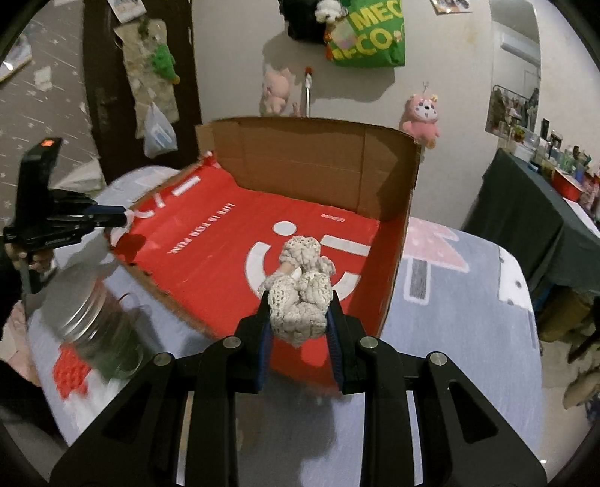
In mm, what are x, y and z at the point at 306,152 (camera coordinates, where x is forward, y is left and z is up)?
(328, -13, 129)

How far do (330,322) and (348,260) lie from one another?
0.620 ft

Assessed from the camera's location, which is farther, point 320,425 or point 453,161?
point 453,161

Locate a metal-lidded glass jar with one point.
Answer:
(98, 322)

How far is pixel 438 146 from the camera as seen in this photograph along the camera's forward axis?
0.92 m

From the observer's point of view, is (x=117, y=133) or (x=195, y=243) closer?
(x=195, y=243)

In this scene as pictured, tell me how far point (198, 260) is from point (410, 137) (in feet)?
1.00

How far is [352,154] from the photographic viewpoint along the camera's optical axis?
0.973 feet

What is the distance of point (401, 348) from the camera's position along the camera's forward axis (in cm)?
18.4

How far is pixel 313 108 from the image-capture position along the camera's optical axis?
1.09m

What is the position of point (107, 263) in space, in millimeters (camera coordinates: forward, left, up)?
(278, 308, -40)

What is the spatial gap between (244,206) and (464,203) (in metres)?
1.18

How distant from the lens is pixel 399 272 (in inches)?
10.11

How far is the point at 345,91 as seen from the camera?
3.177 feet

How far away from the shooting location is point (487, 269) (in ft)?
0.80

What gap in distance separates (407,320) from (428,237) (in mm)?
151

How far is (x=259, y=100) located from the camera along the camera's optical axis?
118.8 cm

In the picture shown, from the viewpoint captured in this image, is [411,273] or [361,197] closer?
[411,273]
